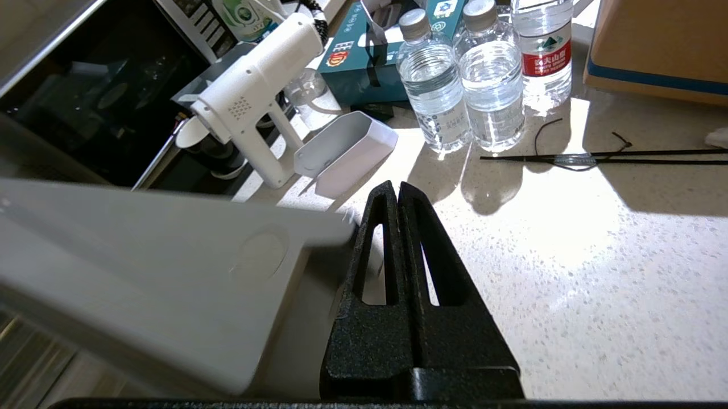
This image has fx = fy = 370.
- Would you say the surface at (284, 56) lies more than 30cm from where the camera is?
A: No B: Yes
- B
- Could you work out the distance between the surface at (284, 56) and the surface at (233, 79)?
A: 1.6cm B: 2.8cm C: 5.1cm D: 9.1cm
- D
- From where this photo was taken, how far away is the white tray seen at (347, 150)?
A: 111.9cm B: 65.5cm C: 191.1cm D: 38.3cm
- B
